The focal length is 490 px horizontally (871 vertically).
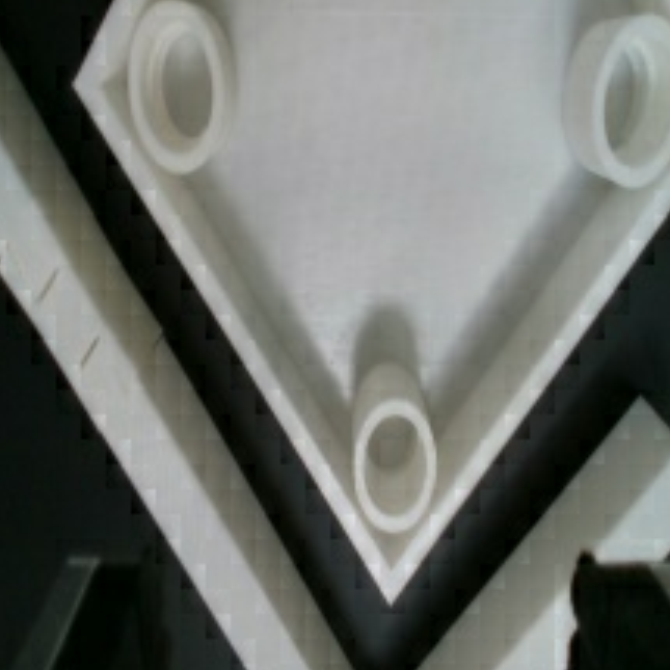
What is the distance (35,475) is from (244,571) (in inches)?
4.14

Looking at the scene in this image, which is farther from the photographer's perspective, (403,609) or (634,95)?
(403,609)

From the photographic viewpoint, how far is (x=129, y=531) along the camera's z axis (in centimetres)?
23.3

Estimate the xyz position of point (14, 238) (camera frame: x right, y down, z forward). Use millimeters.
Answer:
(-118, -20, 182)

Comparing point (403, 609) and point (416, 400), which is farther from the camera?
point (403, 609)

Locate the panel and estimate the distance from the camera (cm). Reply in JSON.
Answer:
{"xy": [387, 241], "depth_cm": 20.7}

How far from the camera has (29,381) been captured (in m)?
0.219

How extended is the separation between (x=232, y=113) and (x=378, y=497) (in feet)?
0.346

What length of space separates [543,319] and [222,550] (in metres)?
0.141

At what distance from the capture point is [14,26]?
0.632ft

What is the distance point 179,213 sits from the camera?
0.601ft

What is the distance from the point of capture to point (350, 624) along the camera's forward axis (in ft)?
0.788

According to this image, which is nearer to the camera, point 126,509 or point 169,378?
point 169,378

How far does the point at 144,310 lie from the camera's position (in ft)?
0.694

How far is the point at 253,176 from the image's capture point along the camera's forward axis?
0.203 meters

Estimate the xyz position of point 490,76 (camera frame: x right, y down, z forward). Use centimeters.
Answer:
(6.2, -5.8, 19.6)

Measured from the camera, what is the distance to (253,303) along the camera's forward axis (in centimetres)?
20.8

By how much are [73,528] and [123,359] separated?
7.6 cm
